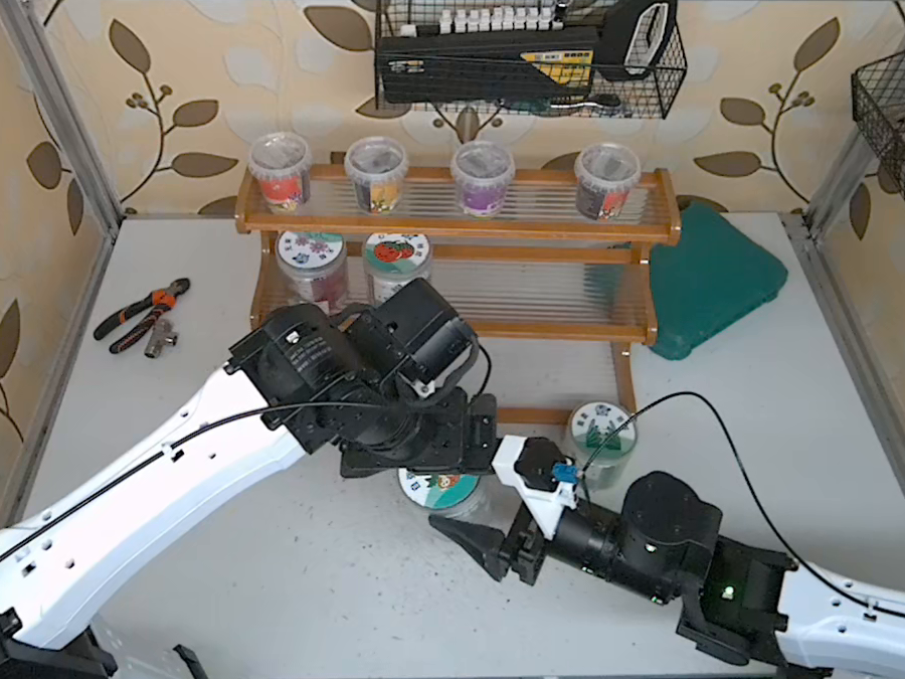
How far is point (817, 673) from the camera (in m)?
0.659
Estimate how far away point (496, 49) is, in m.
0.831
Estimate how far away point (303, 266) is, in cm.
86.1
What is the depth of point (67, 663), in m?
0.446
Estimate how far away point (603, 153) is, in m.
0.809
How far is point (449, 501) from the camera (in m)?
0.654
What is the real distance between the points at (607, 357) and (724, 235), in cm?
29.4
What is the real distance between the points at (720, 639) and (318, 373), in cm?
37.5
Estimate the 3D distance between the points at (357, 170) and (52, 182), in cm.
58.1
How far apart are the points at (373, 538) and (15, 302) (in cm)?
57.9
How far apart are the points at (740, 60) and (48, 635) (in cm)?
104.4
